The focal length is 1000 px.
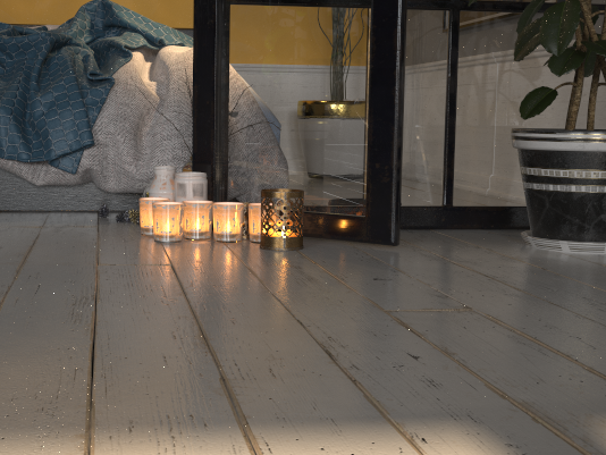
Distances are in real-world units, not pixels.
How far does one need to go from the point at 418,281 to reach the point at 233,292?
392mm

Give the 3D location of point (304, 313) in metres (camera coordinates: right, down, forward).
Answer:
(0.00, 0.14, 1.63)

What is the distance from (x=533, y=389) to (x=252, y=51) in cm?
163

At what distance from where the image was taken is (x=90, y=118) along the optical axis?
304 centimetres

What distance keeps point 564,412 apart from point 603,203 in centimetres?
141

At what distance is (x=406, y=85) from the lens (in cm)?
286

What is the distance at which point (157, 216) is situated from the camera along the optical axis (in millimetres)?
2470

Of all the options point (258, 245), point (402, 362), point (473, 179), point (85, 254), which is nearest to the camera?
point (402, 362)

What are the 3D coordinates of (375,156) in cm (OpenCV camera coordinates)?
(17, -17, 245)

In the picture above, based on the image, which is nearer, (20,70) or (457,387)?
(457,387)

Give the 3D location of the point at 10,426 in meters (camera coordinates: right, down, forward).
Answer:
(-0.30, 0.20, 1.01)

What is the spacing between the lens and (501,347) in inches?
56.3

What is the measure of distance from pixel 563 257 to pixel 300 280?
0.74 m

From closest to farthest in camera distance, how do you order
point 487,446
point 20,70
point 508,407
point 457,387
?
point 487,446 < point 508,407 < point 457,387 < point 20,70

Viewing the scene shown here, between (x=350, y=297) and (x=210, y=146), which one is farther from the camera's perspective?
(x=210, y=146)

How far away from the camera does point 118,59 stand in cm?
326

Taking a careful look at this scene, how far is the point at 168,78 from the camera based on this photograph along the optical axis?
3.21 metres

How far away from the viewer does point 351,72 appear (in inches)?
97.7

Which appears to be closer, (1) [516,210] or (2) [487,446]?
(2) [487,446]

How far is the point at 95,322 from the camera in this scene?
1.53 meters

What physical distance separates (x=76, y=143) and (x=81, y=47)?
0.48 meters

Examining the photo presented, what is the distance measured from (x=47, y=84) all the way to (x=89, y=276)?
52.5 inches

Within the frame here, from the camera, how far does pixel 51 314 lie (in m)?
1.57
